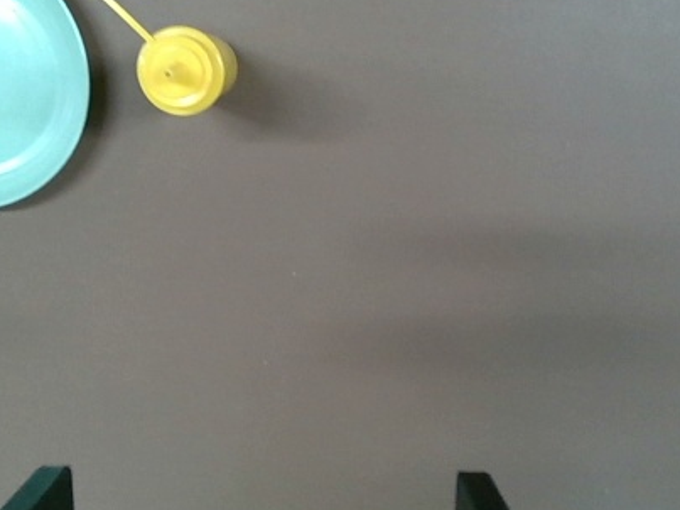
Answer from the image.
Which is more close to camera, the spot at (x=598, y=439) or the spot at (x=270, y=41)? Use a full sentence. Between the spot at (x=598, y=439) and the spot at (x=270, y=41), the one closer to the camera is the spot at (x=270, y=41).
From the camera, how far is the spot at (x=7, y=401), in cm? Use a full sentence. The photo places the spot at (x=7, y=401) at a depth of 54.9 centimeters.
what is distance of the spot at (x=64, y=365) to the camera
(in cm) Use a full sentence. From where the picture was taken, the spot at (x=64, y=365) is about 54.5 centimeters away.
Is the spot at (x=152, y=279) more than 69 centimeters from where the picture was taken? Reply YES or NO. NO
